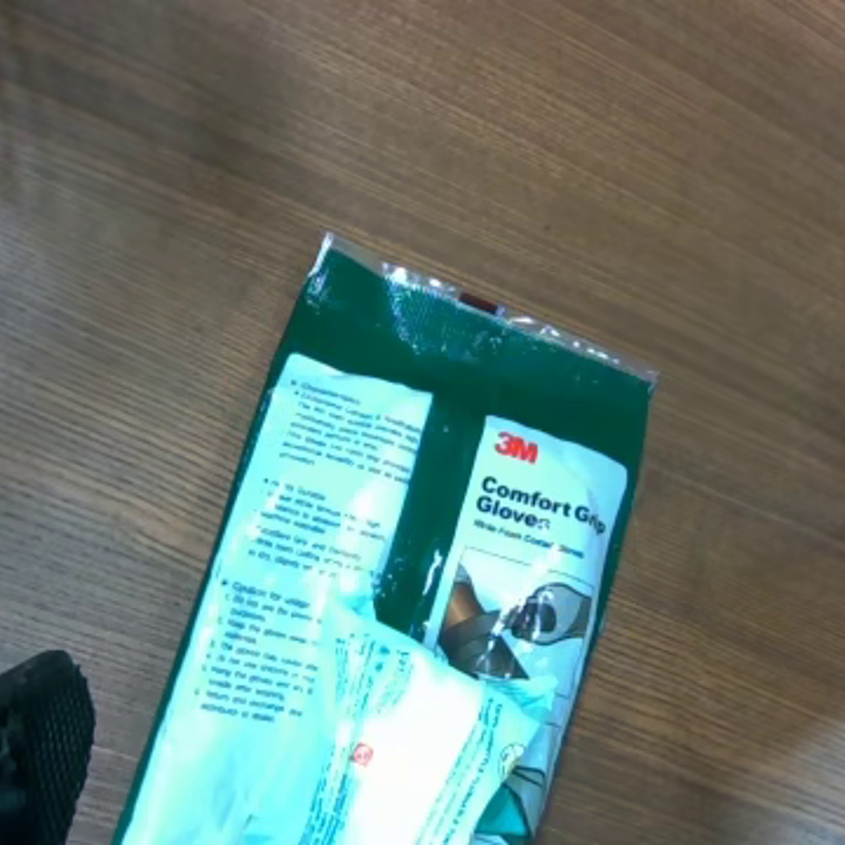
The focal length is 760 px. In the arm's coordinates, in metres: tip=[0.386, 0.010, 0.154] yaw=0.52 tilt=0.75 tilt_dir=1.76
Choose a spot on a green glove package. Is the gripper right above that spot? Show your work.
Green glove package: at (395, 623)
Spot straight below the gripper: (347, 646)
Offset right in the image ~ 0.015 m
Offset up in the image ~ 0.008 m
Image right, in the arm's axes = (cos(yaw), sin(yaw)) = (cos(0.52), sin(0.52)) = (0.868, 0.497)
Image up, in the arm's axes = (-sin(yaw), cos(yaw)) = (-0.497, 0.868)
Move = offset right * image right + offset up * image up = 0.015 * (0.868, 0.497) + 0.008 * (-0.497, 0.868) = (0.009, 0.014) m
New position = tip + move = (0.386, 0.010) + (0.009, 0.014) = (0.395, 0.024) m
Distance to move = sqrt(0.009**2 + 0.014**2) = 0.017 m
Lined up (within 0.02 m)? 0.017 < 0.02, so yes
